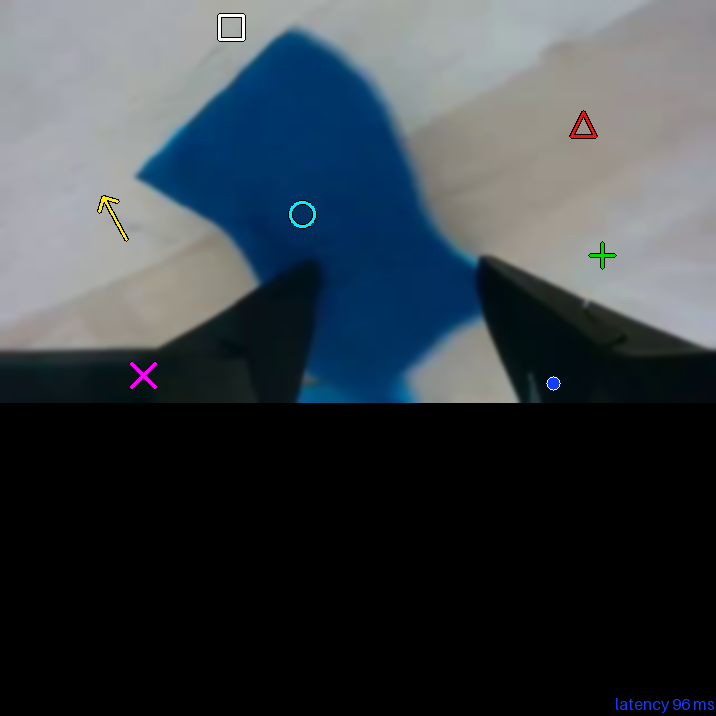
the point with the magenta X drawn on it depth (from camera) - 0.036 m
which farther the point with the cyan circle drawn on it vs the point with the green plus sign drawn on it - the point with the green plus sign drawn on it
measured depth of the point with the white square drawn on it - 0.113 m
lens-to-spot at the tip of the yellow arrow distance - 0.122 m
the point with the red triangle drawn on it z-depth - 0.129 m
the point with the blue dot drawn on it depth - 0.071 m
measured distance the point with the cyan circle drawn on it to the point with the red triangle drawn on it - 0.104 m
